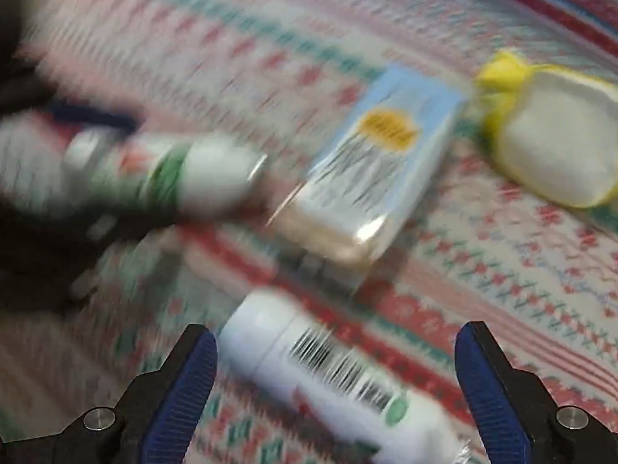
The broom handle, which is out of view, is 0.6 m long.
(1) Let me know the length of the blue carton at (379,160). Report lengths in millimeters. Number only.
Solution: 122
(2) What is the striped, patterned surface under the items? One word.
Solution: Cloth
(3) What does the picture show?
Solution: A blurry close-up of a robot gripper over a patterned cloth with white tubes, a light blue and white package and a yellow-edged item on it.
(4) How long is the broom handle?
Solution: 0.6 m
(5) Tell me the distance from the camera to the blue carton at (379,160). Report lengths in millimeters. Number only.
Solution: 202
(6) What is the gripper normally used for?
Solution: Grasping and holding objects
